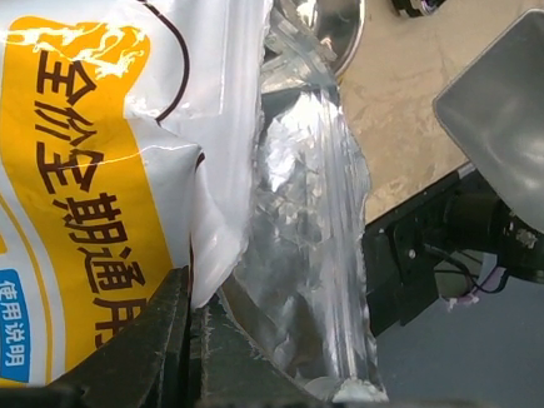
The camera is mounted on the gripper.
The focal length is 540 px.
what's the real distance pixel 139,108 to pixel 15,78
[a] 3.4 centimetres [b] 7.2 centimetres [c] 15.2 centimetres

[a] 3.4 centimetres

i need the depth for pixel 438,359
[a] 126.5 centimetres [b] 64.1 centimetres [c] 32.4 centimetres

[b] 64.1 centimetres

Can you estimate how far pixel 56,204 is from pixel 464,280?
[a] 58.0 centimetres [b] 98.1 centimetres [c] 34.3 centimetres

[a] 58.0 centimetres

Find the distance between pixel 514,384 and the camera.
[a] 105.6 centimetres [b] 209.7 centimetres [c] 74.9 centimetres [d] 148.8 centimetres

[c] 74.9 centimetres

